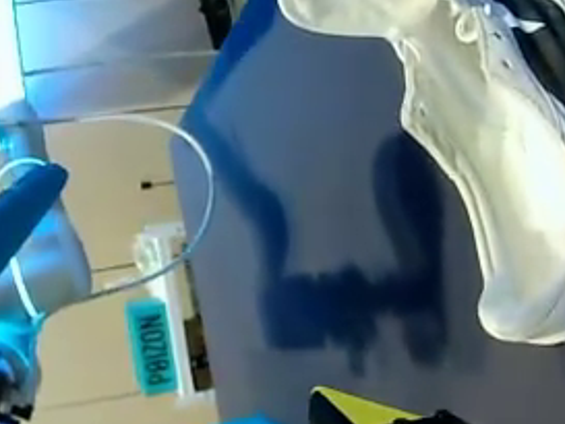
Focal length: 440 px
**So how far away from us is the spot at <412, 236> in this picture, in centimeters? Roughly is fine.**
38 cm.

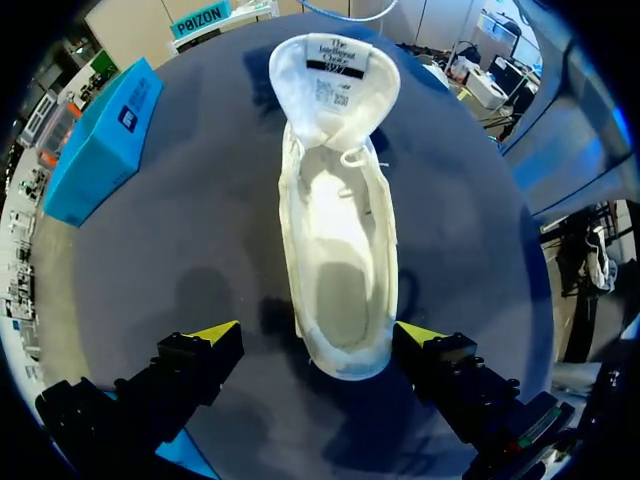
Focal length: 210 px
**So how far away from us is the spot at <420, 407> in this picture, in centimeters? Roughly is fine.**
18 cm.

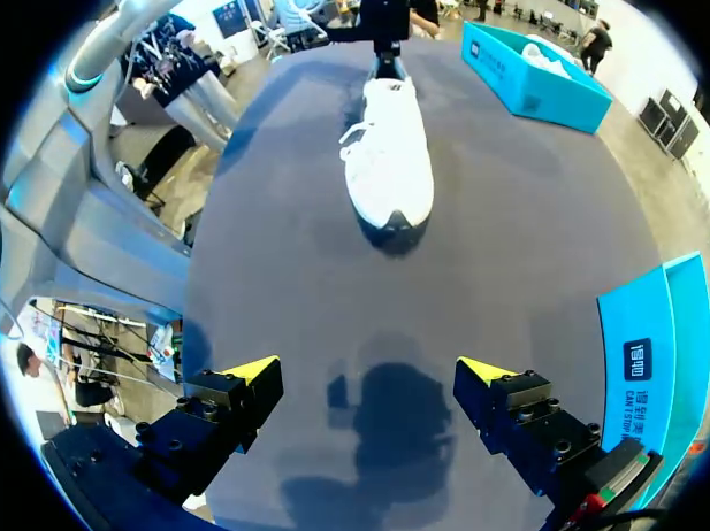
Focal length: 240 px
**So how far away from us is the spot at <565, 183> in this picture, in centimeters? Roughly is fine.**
29 cm.

